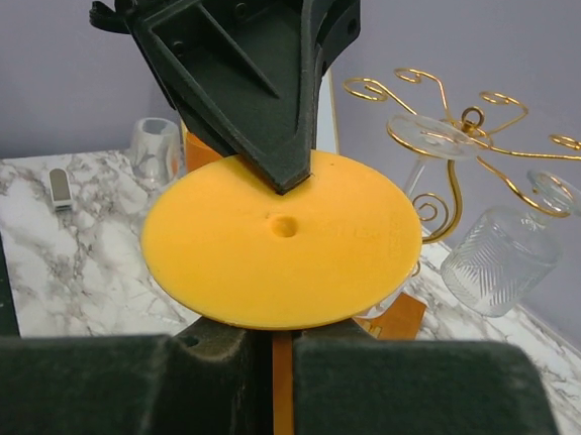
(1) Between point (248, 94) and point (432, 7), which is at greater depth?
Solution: point (432, 7)
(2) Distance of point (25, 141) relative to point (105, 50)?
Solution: 23 centimeters
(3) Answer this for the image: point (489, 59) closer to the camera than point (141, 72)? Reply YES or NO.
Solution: YES
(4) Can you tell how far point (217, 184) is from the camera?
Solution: 12 centimeters
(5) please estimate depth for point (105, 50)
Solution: 75 centimeters
